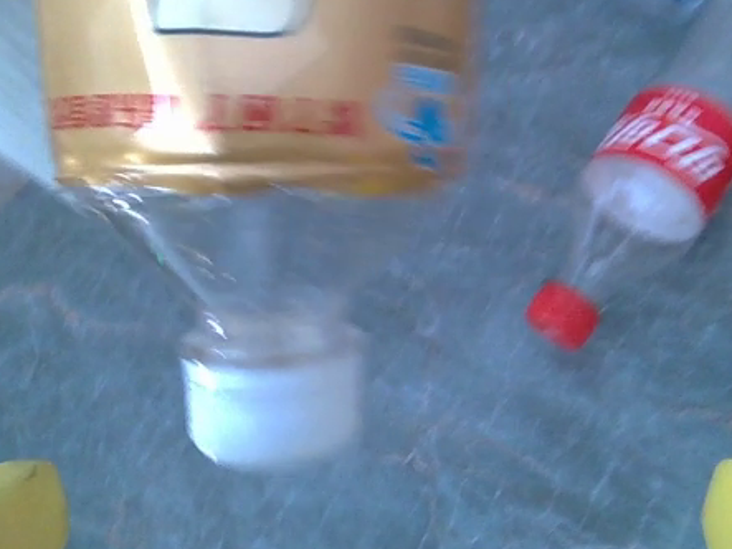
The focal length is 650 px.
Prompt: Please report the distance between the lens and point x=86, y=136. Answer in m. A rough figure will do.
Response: Estimated at 0.08 meters.

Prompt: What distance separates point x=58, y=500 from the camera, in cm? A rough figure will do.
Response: It's roughly 10 centimeters from the lens.

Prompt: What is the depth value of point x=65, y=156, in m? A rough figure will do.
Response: Around 0.09 meters.

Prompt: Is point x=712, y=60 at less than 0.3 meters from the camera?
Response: No

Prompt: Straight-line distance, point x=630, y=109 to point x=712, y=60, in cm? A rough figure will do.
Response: About 10 centimeters, straight-line.

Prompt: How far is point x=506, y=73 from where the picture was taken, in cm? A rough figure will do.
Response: Depth: 43 centimeters.

